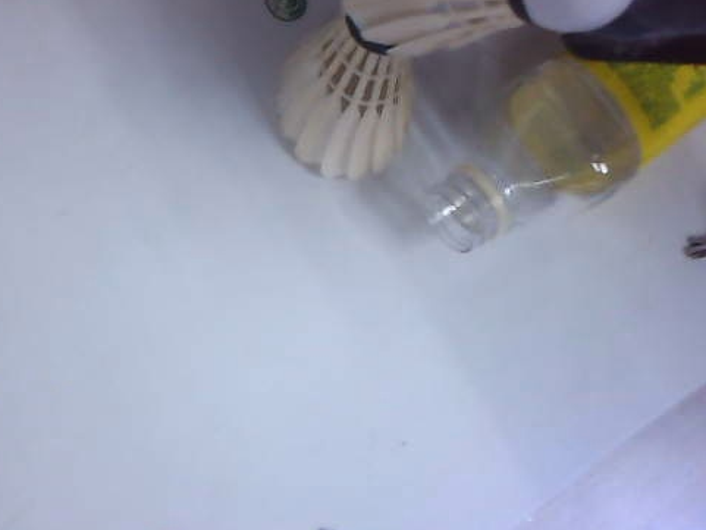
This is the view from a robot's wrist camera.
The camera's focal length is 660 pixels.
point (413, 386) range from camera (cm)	27.2
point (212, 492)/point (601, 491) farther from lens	point (601, 491)
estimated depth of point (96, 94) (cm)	27.0
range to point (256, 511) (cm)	24.8
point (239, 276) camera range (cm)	26.7
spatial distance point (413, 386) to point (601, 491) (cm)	13.0
